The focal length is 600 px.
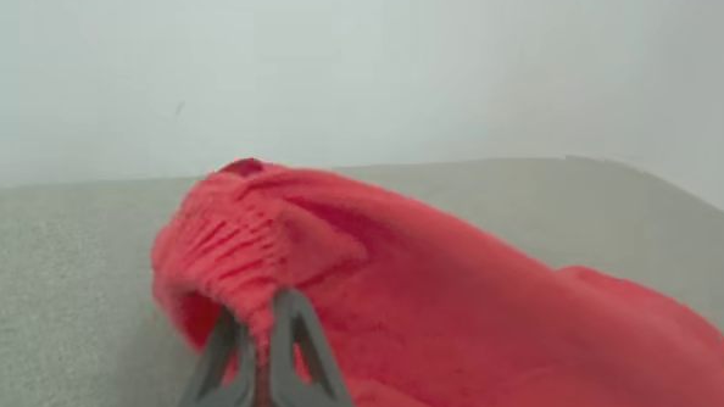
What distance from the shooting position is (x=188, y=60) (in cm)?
54.5

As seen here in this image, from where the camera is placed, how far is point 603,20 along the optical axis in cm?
82.7

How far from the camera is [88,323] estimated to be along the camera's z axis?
24.0 centimetres

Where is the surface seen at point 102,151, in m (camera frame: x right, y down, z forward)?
(-0.237, -0.050, 0.529)

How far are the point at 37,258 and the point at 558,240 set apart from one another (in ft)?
1.277

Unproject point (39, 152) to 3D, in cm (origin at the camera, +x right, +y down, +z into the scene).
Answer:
(-28.3, -4.8, 49.7)

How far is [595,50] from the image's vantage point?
33.17 inches

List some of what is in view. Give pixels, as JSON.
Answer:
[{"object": "gathered waistband", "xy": [229, 237]}]

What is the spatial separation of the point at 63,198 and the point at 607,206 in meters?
0.490

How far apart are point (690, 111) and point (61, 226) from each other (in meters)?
0.970

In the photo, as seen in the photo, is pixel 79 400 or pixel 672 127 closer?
pixel 79 400

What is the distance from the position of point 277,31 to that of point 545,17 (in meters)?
0.348

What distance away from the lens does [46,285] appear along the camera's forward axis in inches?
10.10

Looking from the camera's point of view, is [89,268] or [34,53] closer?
[89,268]

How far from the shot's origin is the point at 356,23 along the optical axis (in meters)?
0.632

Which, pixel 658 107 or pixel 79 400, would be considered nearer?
pixel 79 400

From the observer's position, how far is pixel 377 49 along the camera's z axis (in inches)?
25.86

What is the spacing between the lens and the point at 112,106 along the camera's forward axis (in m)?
0.520
